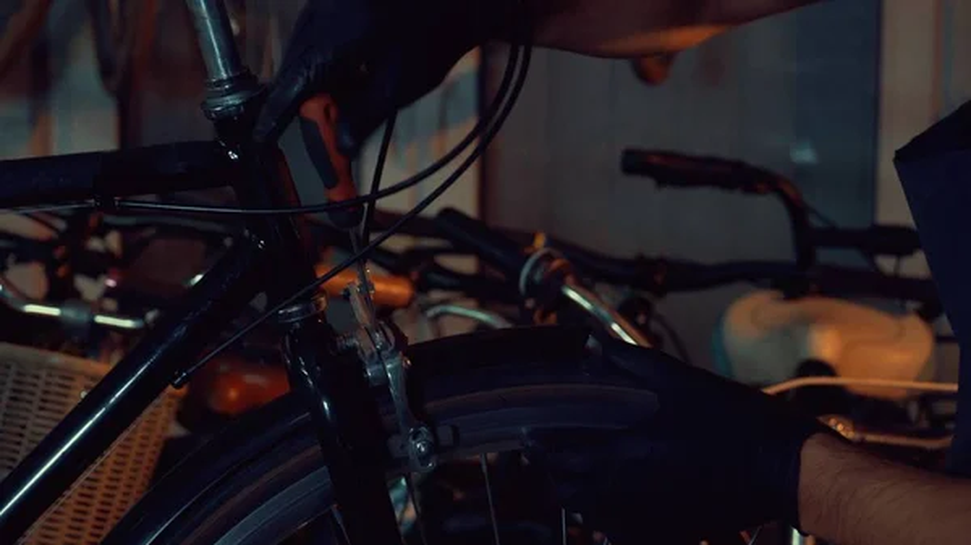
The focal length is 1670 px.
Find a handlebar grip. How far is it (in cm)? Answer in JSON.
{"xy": [696, 172], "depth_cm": 140.9}
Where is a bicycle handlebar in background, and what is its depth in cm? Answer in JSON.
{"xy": [534, 275], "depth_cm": 125.8}
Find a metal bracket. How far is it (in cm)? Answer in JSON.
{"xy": [389, 376], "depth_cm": 93.1}
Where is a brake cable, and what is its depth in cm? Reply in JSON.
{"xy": [397, 223], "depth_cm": 95.2}
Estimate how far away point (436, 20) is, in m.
0.93
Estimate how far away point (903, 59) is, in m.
1.70
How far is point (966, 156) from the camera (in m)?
0.96
